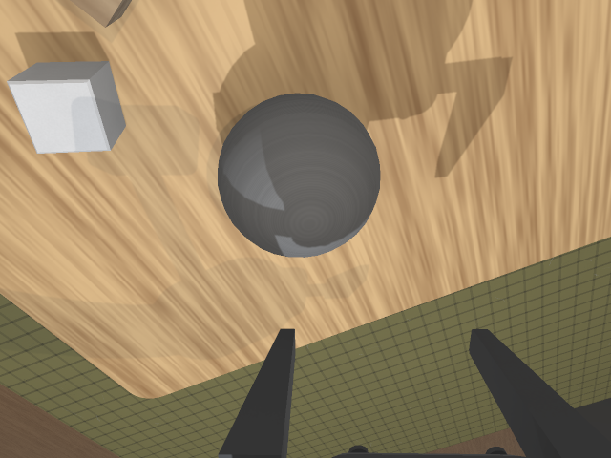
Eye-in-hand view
Along the viewing direction, how far away is the spot at pixel (329, 67)? Approx. 194 millimetres.
How much farther off is the spot at pixel (468, 83) than the block at (69, 106)? Approx. 47 millimetres.
How far into the scene is the ball at (299, 175), counting from the camera? Approx. 148 millimetres.
Which is farther out, the spot at pixel (466, 45) or the spot at pixel (418, 427)? The spot at pixel (418, 427).
From the camera, how far is the spot at pixel (357, 170)? Approx. 157 millimetres.
